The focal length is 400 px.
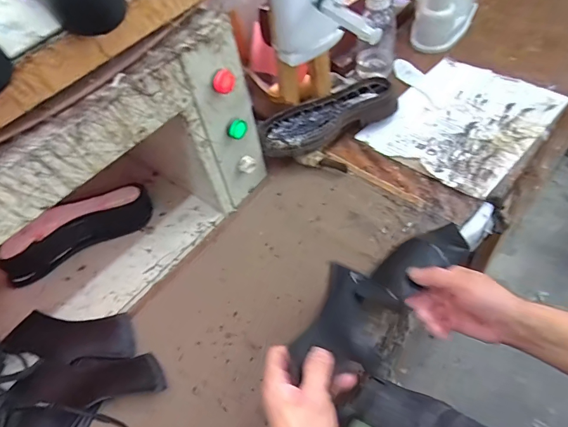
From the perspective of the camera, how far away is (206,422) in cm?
45.6

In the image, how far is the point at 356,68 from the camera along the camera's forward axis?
79.6 centimetres

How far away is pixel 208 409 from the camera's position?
0.46 metres

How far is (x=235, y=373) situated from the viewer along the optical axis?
48.6 cm

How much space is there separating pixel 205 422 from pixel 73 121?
1.175ft

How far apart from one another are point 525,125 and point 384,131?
0.737ft

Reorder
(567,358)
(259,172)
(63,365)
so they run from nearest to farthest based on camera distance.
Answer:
(567,358)
(63,365)
(259,172)

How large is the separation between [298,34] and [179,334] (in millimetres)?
471

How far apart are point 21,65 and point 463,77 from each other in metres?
0.69

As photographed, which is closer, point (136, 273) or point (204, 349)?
point (204, 349)

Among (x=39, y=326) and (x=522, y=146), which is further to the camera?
(x=522, y=146)

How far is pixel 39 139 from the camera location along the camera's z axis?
0.37 metres

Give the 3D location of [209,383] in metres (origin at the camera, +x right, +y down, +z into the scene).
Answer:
(-0.091, 0.208, 0.482)

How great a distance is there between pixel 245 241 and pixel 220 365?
190mm

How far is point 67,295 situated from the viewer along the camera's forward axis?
1.882ft

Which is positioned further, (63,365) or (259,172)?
(259,172)

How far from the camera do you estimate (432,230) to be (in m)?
0.57

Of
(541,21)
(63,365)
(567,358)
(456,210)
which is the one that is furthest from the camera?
(541,21)

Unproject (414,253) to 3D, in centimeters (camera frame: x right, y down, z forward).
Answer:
(15.9, 4.9, 48.5)

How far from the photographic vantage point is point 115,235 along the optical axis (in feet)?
2.08

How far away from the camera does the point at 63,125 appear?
14.92 inches

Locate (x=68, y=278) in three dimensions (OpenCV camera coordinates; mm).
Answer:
(-325, 98, 593)

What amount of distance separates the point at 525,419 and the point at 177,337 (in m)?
0.96
